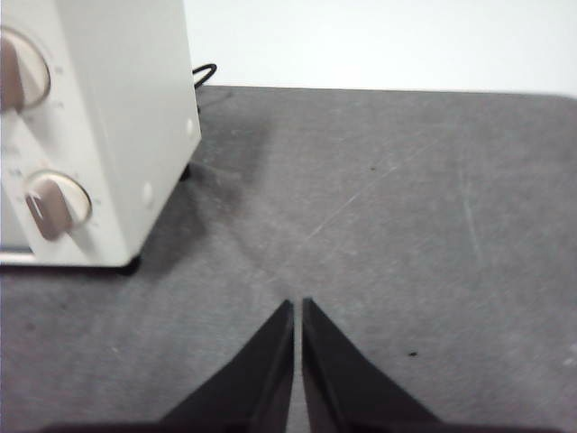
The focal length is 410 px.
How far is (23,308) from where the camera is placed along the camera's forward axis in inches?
10.74

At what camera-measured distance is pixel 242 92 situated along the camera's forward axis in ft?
2.174

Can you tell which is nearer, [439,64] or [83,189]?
[83,189]

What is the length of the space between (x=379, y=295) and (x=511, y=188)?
21.9 cm

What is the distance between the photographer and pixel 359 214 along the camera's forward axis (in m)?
0.371

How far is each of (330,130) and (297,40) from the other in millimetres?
200

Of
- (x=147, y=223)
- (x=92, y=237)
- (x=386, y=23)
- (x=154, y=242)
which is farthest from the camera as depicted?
(x=386, y=23)

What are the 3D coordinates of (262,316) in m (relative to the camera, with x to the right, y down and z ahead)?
(-0.022, 0.067, 0.269)

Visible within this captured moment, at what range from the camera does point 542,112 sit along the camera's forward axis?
60.4cm

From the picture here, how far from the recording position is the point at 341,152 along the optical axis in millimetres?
482

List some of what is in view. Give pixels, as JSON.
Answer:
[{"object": "black cord", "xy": [205, 74]}]

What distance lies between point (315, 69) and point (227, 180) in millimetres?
334

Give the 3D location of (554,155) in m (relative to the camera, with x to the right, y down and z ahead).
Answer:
(0.305, -0.070, 0.480)

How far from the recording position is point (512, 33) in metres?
0.616

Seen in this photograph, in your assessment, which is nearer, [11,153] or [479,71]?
[11,153]

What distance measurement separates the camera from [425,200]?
0.392 metres

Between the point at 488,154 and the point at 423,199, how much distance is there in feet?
0.477

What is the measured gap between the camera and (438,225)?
0.357 metres
